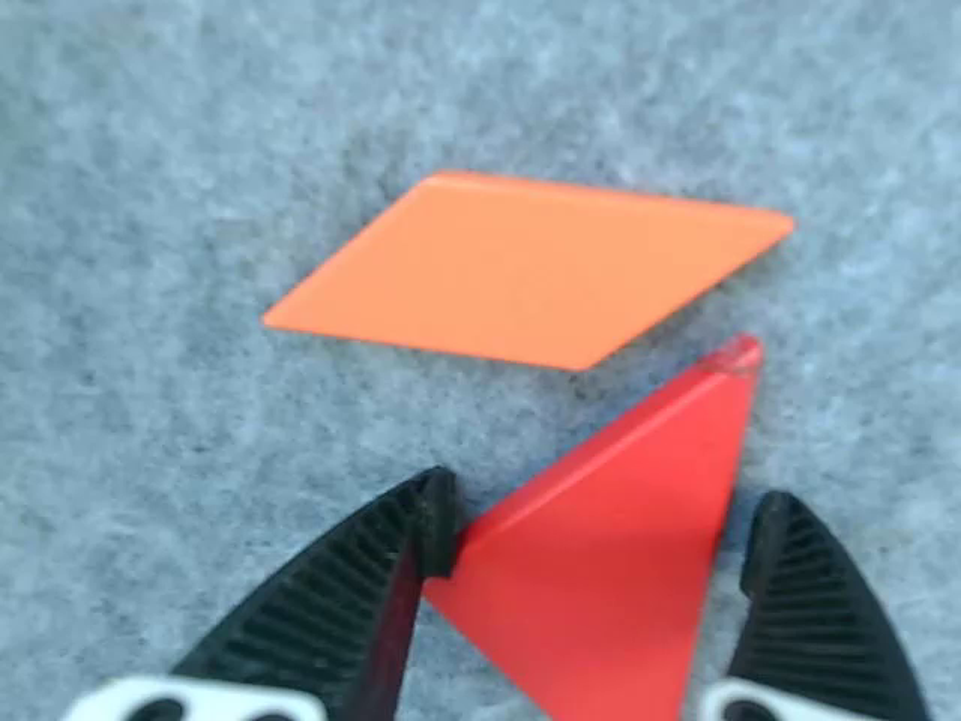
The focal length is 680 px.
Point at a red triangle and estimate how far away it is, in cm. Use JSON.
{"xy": [616, 586], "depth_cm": 11.0}
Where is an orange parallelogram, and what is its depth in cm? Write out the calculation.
Pixel: (526, 271)
Opposite edges: (516, 361), (539, 181)
Span in the image = √((539 - 516)² + (361 - 181)²) = 181 px
Real span ≈ 2.5 cm
Distance from the camera = focal length × real span / span in the image = 680 × 2.5 / 181 = 9.4 cm
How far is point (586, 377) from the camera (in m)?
0.107
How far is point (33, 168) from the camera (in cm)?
10.2
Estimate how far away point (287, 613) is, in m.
0.086
